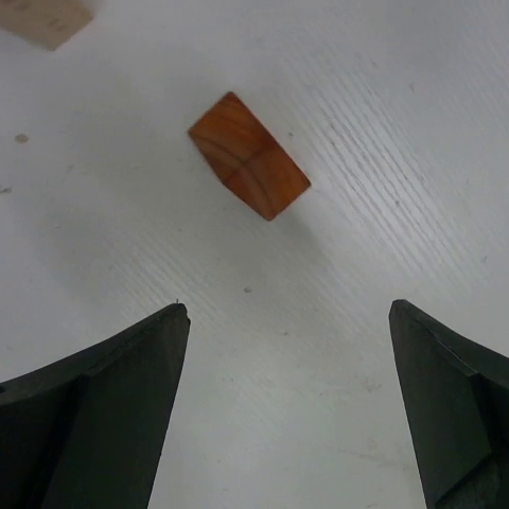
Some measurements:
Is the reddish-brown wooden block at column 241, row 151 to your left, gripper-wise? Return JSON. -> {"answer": true}
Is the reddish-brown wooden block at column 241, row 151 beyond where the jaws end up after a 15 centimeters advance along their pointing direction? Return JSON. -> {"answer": false}
